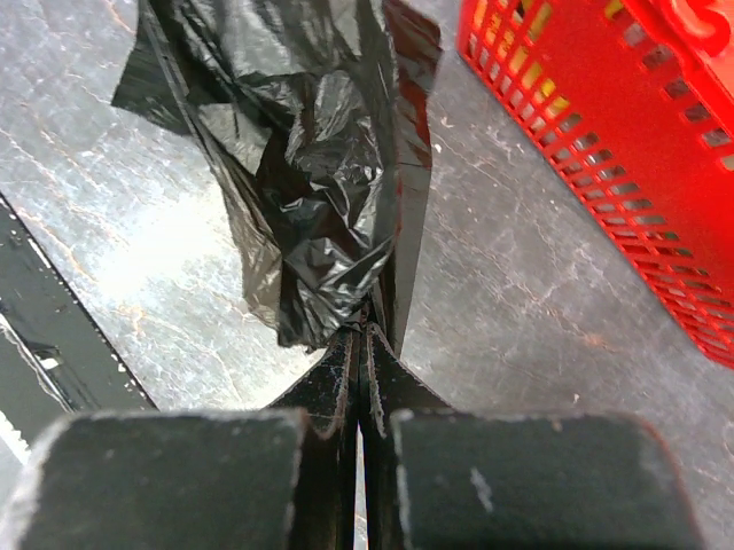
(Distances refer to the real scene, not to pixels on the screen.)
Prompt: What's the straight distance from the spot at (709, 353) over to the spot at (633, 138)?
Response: Measured point to point, the spot at (709, 353) and the spot at (633, 138) are 24.3 cm apart.

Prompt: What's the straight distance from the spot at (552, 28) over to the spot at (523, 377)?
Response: Measured point to point, the spot at (552, 28) and the spot at (523, 377) are 29.0 cm apart.

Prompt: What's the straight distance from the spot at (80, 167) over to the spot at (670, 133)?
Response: Measured point to point, the spot at (80, 167) and the spot at (670, 133) are 45.9 cm apart.

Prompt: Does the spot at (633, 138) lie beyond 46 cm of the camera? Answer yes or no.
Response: no

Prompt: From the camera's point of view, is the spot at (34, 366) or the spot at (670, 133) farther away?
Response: Out of the spot at (670, 133) and the spot at (34, 366), the one further from the camera is the spot at (34, 366).

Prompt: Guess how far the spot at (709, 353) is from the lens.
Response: From the lens, the spot at (709, 353) is about 39.6 cm away.

